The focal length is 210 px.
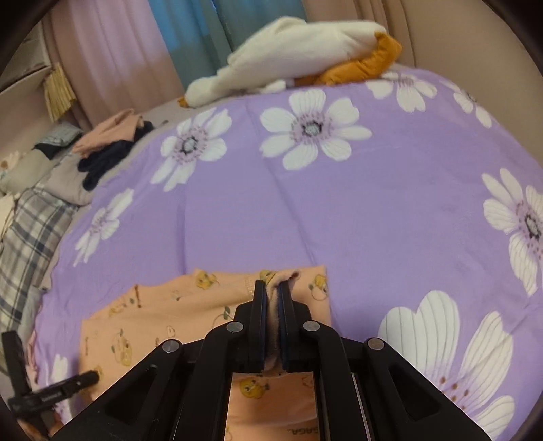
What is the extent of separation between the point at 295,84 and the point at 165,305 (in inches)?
23.58

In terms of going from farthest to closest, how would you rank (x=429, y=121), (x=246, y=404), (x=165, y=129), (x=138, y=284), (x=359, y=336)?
1. (x=165, y=129)
2. (x=429, y=121)
3. (x=138, y=284)
4. (x=359, y=336)
5. (x=246, y=404)

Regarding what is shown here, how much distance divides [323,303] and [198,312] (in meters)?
0.120

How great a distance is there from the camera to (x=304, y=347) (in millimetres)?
71

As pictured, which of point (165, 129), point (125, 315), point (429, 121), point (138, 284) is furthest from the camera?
point (165, 129)

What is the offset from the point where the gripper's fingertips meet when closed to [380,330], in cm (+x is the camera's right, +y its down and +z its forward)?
(9.1, 4.6, 1.6)

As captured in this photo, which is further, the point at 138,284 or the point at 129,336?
the point at 138,284

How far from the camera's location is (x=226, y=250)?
249mm

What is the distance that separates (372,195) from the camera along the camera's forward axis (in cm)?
24.3

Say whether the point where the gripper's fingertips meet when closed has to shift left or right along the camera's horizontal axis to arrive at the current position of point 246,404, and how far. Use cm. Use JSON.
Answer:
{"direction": "left", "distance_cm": 2.0}

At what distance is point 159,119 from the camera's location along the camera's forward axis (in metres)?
0.707

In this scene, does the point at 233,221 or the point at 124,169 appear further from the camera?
the point at 124,169

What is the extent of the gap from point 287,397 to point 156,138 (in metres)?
0.648

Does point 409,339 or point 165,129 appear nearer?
point 409,339

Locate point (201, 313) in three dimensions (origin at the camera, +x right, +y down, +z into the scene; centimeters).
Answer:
(-6.8, 7.9, 18.6)

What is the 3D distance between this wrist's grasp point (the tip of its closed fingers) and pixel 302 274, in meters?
0.064

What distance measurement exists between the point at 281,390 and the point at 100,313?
29.6 centimetres

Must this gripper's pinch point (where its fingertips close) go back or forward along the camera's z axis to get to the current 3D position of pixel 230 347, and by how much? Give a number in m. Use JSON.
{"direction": "back", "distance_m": 0.061}

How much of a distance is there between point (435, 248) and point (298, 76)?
534mm

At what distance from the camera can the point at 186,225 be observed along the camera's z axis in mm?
304

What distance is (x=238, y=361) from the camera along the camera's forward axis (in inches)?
2.55

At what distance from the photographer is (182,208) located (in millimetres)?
338

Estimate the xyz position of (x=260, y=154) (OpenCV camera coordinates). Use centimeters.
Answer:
(-1.9, -14.7, 37.6)

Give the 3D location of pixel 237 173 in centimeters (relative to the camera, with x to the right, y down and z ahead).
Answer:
(-5.8, -10.4, 35.5)

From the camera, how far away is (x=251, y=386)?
133 millimetres

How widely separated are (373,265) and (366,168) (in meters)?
0.163

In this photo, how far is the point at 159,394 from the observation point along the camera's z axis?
0.134ft
